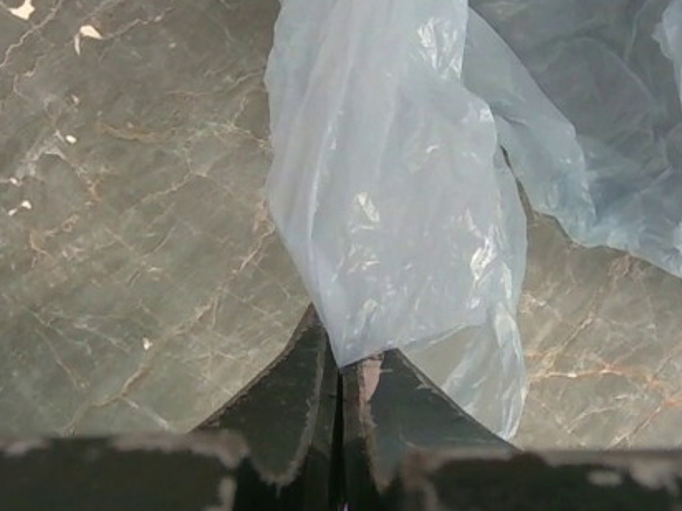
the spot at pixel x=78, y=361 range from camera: 299 millimetres
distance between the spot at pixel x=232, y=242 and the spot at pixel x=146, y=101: 67 millimetres
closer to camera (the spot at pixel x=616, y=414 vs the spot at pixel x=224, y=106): the spot at pixel x=224, y=106
